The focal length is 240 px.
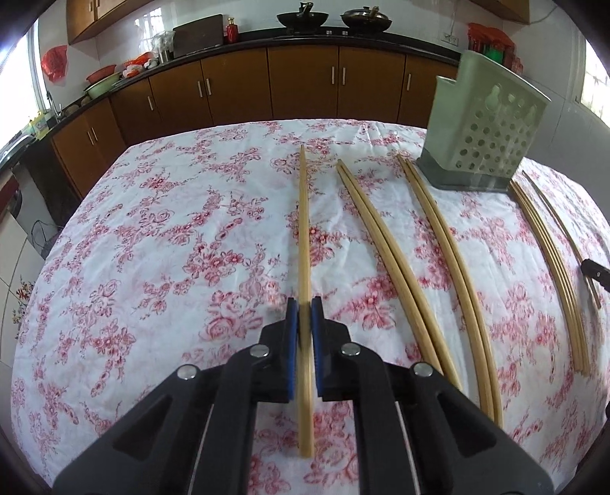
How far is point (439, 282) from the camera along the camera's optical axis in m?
0.140

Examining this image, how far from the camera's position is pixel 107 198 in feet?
0.710

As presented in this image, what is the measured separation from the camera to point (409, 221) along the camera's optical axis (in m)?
0.176

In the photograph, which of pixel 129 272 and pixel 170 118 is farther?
pixel 170 118

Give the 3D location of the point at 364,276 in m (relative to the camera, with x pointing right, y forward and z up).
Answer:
(0.039, 0.146, -0.018)

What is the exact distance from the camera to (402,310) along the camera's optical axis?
130 mm

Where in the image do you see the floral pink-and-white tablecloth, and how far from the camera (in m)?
[172,248], 0.163 m

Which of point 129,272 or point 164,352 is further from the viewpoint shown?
point 129,272

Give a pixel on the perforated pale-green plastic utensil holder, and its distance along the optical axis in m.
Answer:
(484,149), 0.166 m

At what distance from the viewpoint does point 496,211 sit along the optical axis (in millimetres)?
187

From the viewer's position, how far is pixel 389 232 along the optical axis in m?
0.163

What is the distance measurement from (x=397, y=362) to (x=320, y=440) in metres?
0.059

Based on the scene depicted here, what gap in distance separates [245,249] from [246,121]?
1.378m

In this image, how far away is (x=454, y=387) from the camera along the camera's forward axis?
54 mm

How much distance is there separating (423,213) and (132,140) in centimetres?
190.2

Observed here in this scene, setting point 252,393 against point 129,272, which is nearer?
point 252,393

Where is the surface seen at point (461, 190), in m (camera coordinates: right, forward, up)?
(0.171, 0.206, 0.063)

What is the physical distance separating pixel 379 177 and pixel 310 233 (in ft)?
0.333

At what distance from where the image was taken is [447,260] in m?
0.149
